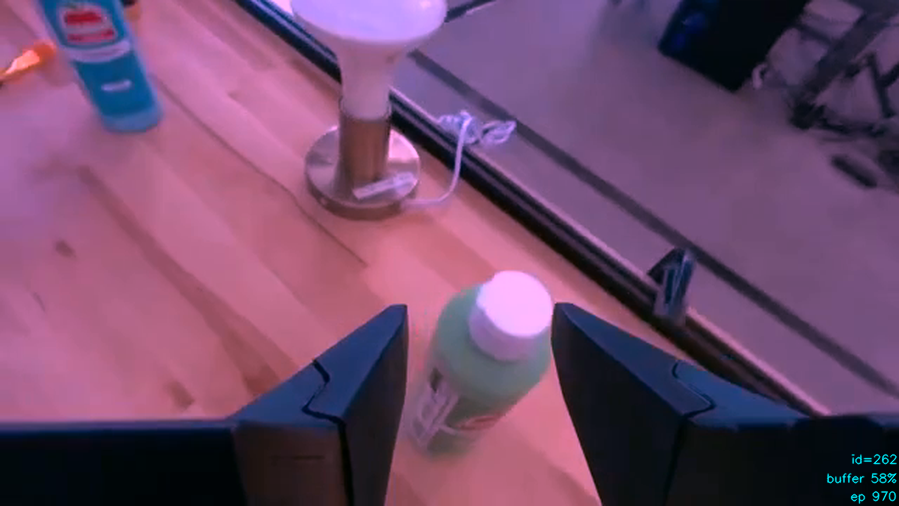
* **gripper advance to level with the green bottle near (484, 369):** 0.05 m
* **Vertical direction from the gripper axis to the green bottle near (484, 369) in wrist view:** down
